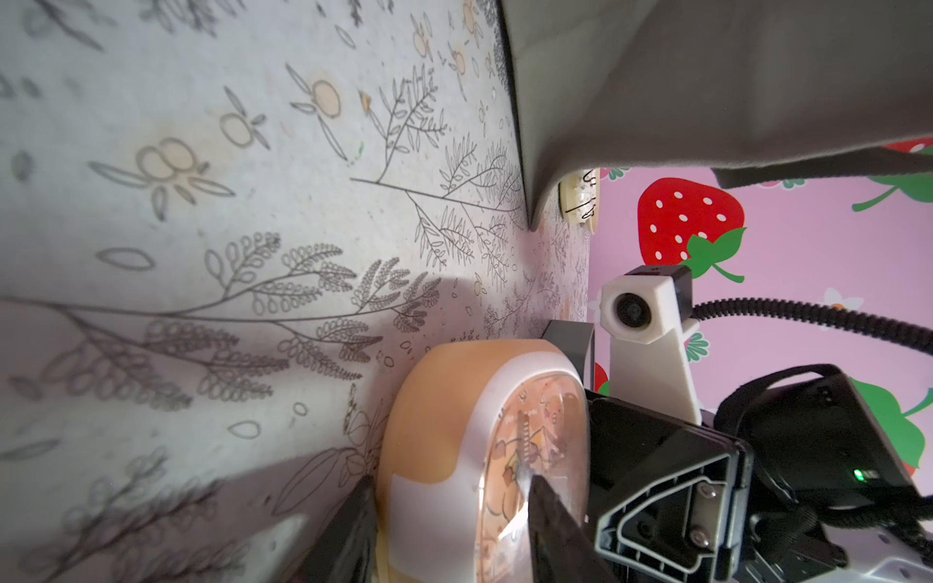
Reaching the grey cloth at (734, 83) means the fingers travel 14.4 cm right, 10.7 cm up and 13.6 cm forward.
